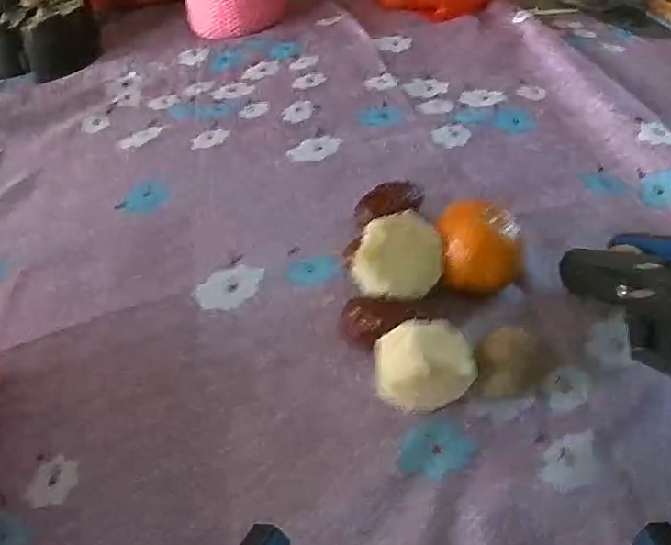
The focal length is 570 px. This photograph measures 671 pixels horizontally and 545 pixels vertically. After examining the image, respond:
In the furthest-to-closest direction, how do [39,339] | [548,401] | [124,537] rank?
[39,339], [548,401], [124,537]

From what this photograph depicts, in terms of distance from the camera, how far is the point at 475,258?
0.626 ft

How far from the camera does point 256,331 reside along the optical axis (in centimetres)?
19.9

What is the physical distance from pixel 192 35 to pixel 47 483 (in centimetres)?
36.8

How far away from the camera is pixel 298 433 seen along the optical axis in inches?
6.62

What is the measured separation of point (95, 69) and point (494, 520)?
41.5cm

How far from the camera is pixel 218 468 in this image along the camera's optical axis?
0.162m

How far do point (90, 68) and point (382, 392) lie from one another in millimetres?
371

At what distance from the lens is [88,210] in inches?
10.40

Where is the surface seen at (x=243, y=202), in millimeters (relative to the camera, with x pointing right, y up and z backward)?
(-42, 32, -255)

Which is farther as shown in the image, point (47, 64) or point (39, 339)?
point (47, 64)

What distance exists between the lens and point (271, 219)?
0.244 m

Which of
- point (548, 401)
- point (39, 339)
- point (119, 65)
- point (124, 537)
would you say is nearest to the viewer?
point (124, 537)

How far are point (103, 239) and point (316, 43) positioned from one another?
21.4 cm

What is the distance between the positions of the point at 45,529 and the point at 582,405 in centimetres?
17.9

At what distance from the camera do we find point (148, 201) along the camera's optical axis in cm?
26.3

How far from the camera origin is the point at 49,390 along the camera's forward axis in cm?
18.8

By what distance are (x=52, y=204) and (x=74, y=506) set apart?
6.81 inches

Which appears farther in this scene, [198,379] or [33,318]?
[33,318]

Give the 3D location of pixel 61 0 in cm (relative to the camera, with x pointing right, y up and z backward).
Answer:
(-24.0, 23.6, -39.8)

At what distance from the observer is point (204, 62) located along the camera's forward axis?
375mm

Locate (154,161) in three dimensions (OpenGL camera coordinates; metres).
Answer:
(-0.097, 0.061, -0.289)

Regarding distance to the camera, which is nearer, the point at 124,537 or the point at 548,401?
the point at 124,537
